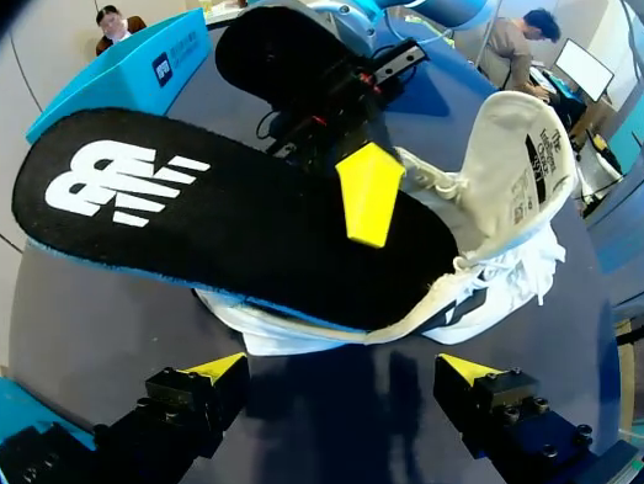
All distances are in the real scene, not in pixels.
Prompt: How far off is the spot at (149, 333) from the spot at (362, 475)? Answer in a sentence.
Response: It's about 8.5 inches.

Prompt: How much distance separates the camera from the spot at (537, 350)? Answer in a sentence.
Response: It's 6.7 inches away.

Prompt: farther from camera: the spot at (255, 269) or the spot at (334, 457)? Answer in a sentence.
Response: The more distant is the spot at (334, 457).

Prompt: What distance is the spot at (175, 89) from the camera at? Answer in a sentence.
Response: Its depth is about 14.3 inches.

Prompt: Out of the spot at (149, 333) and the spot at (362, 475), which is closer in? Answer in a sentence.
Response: It looks like the spot at (362, 475) is nearer.

